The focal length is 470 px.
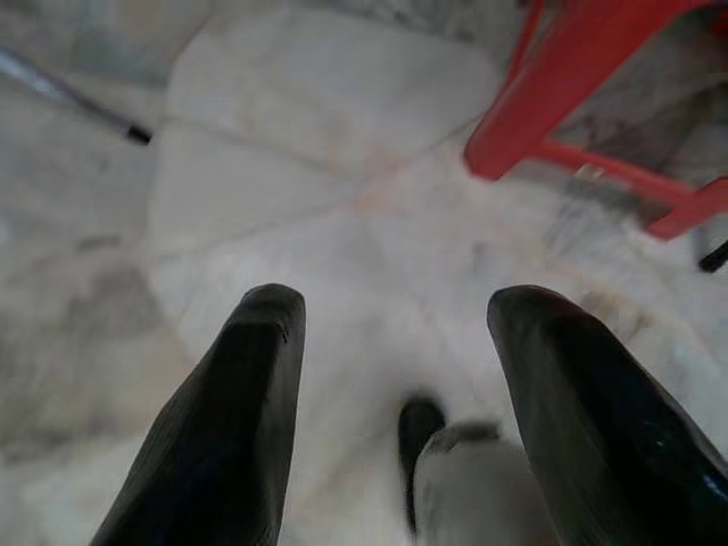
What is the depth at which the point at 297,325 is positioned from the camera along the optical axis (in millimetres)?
87

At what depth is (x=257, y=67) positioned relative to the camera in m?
0.78

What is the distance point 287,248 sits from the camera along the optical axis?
687mm

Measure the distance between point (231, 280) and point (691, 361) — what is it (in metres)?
0.68

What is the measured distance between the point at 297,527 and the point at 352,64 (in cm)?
71.4

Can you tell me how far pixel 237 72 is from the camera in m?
0.77

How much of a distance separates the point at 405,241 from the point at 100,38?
0.65 meters

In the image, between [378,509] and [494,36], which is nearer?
[378,509]

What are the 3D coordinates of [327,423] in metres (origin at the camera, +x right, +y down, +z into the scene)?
(-0.063, 0.212, 0.652)

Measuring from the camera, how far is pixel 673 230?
2.164 feet

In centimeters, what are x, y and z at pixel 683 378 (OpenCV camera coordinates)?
(44.6, 15.0, 66.4)

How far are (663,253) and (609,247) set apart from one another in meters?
0.08

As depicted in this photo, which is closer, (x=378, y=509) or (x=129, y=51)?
(x=378, y=509)

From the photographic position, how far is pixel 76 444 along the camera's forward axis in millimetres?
662

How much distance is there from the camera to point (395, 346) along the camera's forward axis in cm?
66.7

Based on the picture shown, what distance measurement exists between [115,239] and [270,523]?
2.423 feet

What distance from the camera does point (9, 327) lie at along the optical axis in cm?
68.8

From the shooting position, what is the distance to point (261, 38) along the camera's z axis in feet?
2.60

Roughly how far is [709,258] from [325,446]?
613 mm

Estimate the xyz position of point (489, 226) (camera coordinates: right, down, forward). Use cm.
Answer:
(17.5, -6.9, 69.1)

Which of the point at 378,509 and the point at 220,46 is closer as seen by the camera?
the point at 378,509
